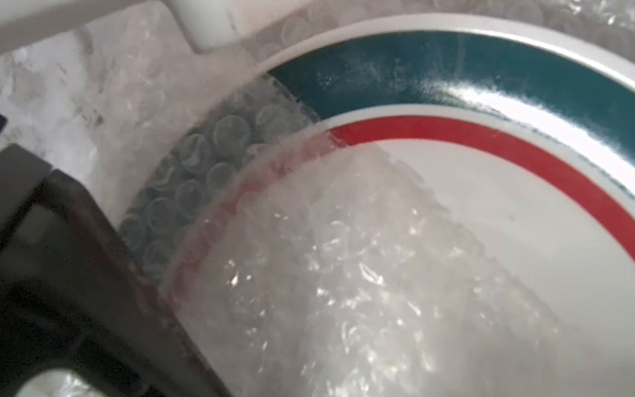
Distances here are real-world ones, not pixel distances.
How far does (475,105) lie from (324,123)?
0.042 meters

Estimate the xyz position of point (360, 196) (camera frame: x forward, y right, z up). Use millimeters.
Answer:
(135, 12, 1)

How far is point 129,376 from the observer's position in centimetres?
10.2

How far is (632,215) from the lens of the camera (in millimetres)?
104

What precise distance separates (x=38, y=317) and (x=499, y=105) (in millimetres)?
100

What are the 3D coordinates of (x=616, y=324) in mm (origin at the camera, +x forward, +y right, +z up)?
(105, 65, -25)

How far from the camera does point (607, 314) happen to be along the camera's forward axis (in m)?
0.106

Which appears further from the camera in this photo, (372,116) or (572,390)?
(372,116)

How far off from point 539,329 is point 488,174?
0.035 metres

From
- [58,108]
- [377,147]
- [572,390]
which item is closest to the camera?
[572,390]

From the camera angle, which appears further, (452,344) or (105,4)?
(452,344)

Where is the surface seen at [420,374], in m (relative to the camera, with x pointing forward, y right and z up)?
(0.122, 0.025, -0.039)

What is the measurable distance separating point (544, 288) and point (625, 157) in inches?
1.28

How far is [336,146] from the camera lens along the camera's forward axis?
14.0 cm

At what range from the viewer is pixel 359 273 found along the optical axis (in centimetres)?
13.2

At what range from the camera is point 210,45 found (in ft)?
0.304

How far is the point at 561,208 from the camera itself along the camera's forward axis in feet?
0.367

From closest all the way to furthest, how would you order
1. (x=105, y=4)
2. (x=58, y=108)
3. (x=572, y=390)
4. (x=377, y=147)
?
(x=105, y=4) < (x=572, y=390) < (x=377, y=147) < (x=58, y=108)

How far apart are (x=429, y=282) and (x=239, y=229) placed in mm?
57

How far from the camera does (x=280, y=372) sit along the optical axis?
13.8 centimetres

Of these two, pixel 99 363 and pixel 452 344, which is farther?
pixel 452 344

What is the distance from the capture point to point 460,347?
11.9cm

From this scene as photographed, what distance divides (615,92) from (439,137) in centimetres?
4.2
